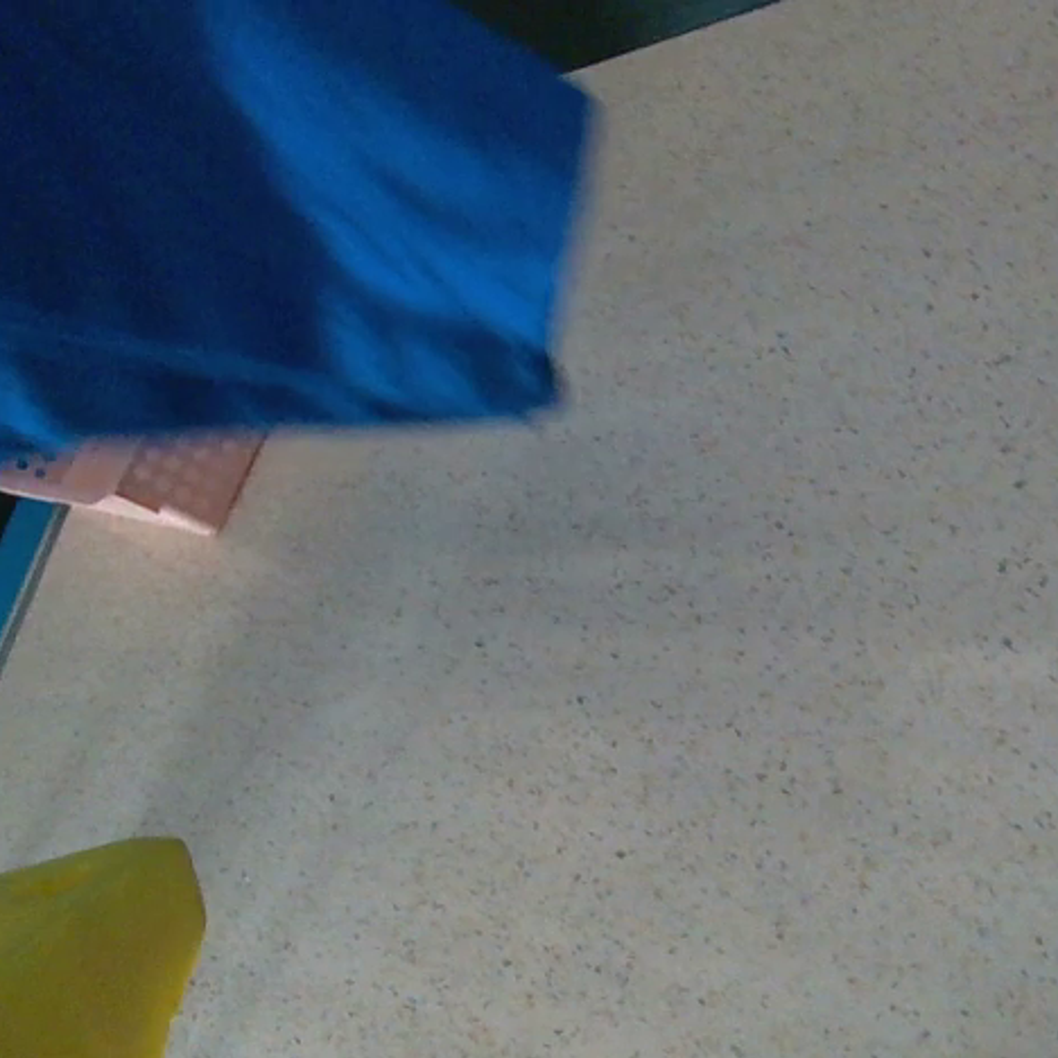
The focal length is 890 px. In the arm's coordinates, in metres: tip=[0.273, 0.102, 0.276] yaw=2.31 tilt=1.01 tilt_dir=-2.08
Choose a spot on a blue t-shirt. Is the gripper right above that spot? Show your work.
Blue t-shirt: at (211, 227)
Where the gripper would land: (981, 965)
Offset right in the image ≈ -0.095 m
Offset up in the image ≈ 0.135 m
Image right, in the arm's axes = (cos(yaw), sin(yaw)) = (cos(2.31), sin(2.31)) = (-0.674, 0.739)
Image up, in the arm's axes = (-sin(yaw), cos(yaw)) = (-0.739, -0.674)
Move = offset right * image right + offset up * image up = -0.095 * (-0.674, 0.739) + 0.135 * (-0.739, -0.674) = (-0.036, -0.161) m
Target = tip + move = (0.273, 0.102) + (-0.036, -0.161) = (0.237, -0.059) m
Length of the move = sqrt((-0.036)^2 + (-0.161)^2) = 0.165 m
Lined up (within 0.02 m)? 0.165 >= 0.02, so no
